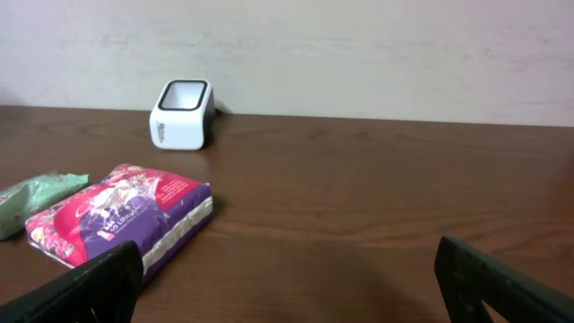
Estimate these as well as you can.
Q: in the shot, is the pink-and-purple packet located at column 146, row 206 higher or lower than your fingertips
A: higher
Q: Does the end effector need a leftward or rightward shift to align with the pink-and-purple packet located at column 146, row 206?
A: left
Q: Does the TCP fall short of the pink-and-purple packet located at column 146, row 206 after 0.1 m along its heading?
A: yep
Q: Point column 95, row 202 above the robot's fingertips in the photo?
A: yep
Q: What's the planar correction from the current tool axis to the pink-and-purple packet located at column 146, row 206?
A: left 0.131 m and down 0.083 m
